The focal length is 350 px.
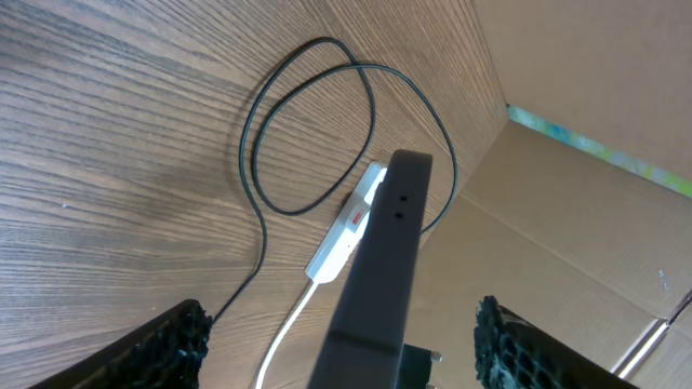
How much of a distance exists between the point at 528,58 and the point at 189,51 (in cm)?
49.9

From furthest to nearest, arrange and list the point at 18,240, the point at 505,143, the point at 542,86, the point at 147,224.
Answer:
1. the point at 505,143
2. the point at 542,86
3. the point at 147,224
4. the point at 18,240

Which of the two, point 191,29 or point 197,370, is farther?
point 191,29

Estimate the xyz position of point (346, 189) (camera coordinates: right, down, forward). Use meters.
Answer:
(-0.001, -0.008, 0.511)

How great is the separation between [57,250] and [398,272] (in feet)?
0.98

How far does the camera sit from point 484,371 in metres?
0.10

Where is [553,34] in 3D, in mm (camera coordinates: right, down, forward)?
(269, -211, 454)

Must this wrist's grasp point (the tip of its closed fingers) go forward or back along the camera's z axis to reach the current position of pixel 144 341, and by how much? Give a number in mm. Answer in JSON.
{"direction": "back", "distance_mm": 27}

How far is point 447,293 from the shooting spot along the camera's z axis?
0.83 m

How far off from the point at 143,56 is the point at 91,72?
3.4 cm

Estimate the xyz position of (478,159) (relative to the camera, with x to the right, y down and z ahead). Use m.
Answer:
(0.308, -0.084, 0.825)

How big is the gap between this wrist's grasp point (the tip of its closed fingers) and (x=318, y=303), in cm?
56.5

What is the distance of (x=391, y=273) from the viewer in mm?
105

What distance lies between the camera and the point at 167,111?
27.9 centimetres

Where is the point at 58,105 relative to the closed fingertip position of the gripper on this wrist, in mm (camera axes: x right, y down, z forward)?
(-189, -93, 134)

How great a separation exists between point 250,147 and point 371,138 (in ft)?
0.63

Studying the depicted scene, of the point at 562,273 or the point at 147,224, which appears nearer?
the point at 147,224

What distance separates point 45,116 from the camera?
22.7 centimetres

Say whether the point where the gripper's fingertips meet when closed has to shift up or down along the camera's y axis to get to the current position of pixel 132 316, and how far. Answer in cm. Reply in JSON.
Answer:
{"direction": "down", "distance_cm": 9.2}

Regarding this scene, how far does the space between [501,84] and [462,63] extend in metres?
0.18

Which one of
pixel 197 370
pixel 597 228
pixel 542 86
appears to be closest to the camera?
pixel 197 370

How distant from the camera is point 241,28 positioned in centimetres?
28.5

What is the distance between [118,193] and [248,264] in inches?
7.58

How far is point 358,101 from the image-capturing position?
0.43 m

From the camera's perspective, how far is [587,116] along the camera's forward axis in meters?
0.60

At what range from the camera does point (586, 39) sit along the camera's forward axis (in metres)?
0.43

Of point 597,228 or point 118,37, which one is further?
point 597,228
